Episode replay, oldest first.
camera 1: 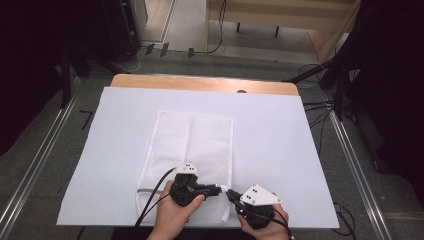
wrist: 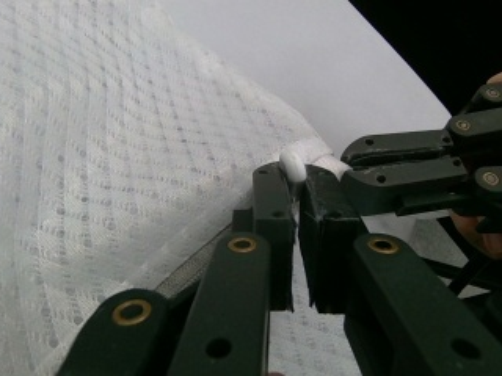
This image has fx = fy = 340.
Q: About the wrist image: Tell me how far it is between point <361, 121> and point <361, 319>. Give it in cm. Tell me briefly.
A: Between point <361, 121> and point <361, 319>, the distance is 21.5 centimetres.
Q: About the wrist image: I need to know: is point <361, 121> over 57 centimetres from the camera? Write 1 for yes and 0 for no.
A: 0
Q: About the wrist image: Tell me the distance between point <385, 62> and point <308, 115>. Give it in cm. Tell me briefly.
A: The real-world distance between point <385, 62> and point <308, 115> is approximately 17.5 centimetres.
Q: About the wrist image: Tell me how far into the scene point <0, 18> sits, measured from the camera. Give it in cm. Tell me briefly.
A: Relative to the camera, point <0, 18> sits at a depth of 14.4 centimetres.
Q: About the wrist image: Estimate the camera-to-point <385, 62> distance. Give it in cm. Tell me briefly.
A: The distance between the lens and point <385, 62> is 34.5 centimetres.
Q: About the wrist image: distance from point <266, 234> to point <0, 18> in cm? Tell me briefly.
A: Between point <266, 234> and point <0, 18>, the distance is 15.2 centimetres.
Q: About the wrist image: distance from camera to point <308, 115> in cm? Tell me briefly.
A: Along the camera's viewing axis, point <308, 115> is 22.7 centimetres out.
